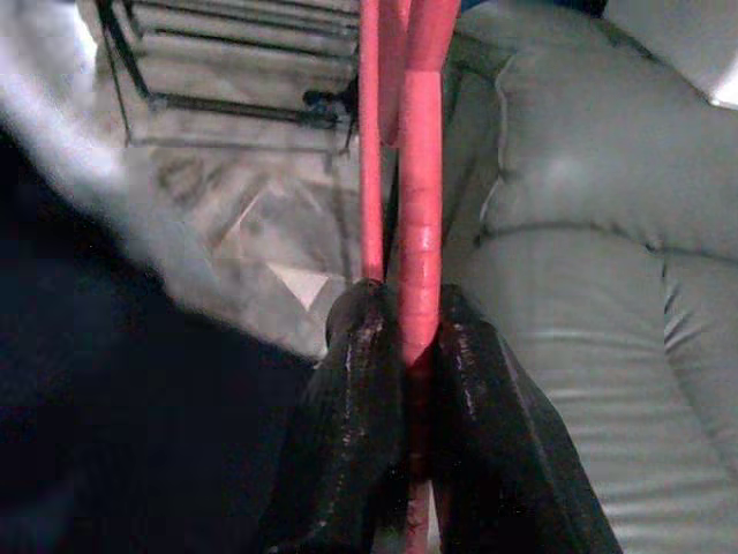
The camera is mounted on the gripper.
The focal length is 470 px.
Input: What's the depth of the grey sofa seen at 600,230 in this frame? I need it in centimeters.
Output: 58.4 centimeters, roughly.
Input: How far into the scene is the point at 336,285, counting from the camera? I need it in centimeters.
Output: Its depth is about 113.2 centimeters.
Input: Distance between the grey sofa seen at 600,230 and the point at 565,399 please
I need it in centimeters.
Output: Best guess: 23.8 centimeters.
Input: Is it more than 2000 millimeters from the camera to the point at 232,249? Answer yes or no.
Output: no
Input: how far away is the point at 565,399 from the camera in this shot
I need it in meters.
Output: Somewhere near 0.459 meters.
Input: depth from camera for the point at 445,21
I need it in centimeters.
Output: Roughly 6.5 centimeters from the viewpoint.
